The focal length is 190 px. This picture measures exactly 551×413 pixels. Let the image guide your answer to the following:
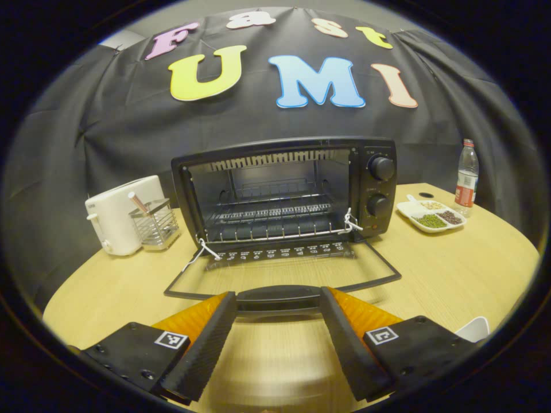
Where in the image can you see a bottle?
[465,178]

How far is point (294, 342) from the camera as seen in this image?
149 millimetres

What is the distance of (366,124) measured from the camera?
60.1 centimetres

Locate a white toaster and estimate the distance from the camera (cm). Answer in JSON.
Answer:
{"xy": [119, 215], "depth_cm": 31.2}

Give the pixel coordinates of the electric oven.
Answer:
(286, 189)

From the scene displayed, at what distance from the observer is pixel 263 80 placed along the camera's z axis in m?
0.55

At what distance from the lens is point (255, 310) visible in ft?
0.54

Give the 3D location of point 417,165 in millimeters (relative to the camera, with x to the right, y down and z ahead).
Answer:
(630, -210, 616)

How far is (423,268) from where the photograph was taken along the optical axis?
0.21 metres

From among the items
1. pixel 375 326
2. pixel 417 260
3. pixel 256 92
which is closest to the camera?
pixel 375 326

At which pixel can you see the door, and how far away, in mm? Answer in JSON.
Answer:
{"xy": [280, 269], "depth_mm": 282}

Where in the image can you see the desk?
(449, 269)

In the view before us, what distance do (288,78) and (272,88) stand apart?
86 millimetres

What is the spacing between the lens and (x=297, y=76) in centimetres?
54.8

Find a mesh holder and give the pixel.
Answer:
[152,223]

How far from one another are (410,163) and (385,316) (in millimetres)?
801

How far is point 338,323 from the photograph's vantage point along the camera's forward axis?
8.6 cm

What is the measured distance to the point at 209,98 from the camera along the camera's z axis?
55.2 cm

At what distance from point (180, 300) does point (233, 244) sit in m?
0.15

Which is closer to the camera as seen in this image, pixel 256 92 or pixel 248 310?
pixel 248 310

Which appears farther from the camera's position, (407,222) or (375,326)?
(407,222)

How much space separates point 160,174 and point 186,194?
0.49m

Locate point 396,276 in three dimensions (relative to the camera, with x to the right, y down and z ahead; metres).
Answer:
(0.184, 0.118, 0.213)
